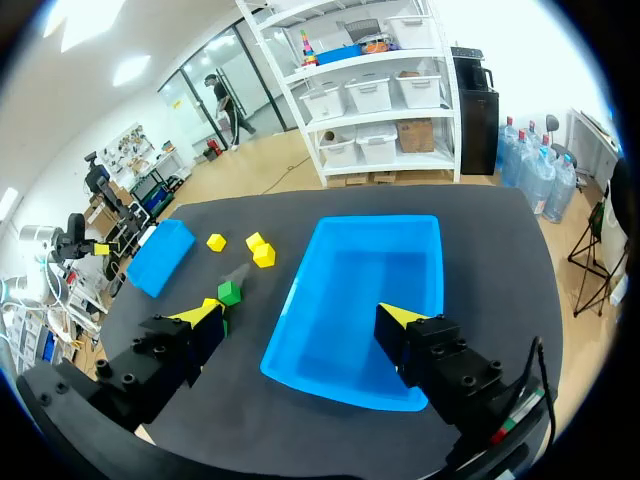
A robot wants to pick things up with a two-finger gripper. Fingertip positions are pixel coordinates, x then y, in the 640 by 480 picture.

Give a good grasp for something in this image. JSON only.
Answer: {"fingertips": [[211, 253], [225, 237]]}

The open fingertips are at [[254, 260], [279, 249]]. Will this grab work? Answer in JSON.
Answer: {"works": true}

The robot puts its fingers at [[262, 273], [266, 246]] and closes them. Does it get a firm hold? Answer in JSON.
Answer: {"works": true}

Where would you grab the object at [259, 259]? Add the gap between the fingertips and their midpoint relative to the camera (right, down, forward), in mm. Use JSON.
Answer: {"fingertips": [[268, 273], [274, 243]], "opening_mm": 71, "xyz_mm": [-67, 46, 393]}

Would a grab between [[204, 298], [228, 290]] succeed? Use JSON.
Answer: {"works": false, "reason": "finger_hits_object"}

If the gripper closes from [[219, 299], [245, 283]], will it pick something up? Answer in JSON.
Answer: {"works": true}

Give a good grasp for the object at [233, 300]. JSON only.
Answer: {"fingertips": [[219, 303], [247, 294]]}

